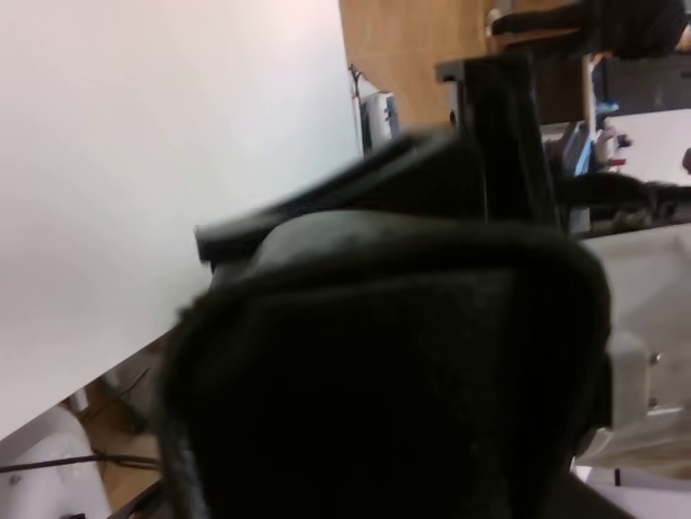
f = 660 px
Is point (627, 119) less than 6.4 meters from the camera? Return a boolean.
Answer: true
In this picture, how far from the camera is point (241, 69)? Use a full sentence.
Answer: In camera coordinates, point (241, 69) has a depth of 0.564 meters.
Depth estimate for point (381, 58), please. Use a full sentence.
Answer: Seen from the camera, point (381, 58) lies at a depth of 2.478 meters.
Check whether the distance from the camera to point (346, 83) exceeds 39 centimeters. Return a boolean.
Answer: true
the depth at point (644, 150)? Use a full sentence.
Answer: The distance from the camera to point (644, 150) is 3.717 meters.
